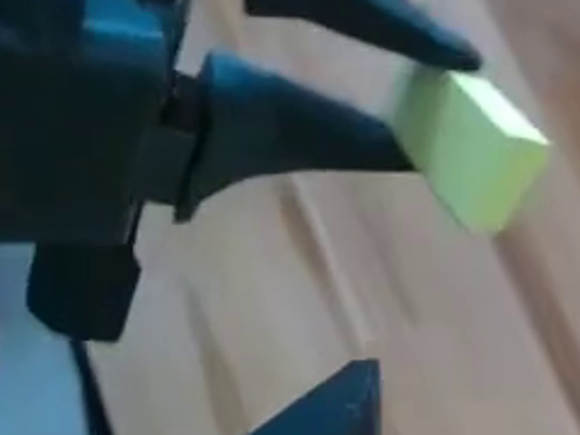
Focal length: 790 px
Check whether the distance from the camera to pixel (537, 59) exceeds 0.67m.
1. No 2. Yes
1.
please estimate depth for pixel (472, 141)
1. 0.126m 2. 0.212m
2.
Tell me the distance between the camera and pixel (264, 35).
1. 0.776m 2. 0.411m
2.
From the camera's point of view, is pixel (564, 247) or pixel (274, 95) farther away?
1. pixel (564, 247) 2. pixel (274, 95)
1.
If you stretched a string from pixel (264, 35) straight to pixel (564, 247), how long would it be?
1. 0.124m 2. 0.517m 3. 0.199m 4. 0.321m
3.
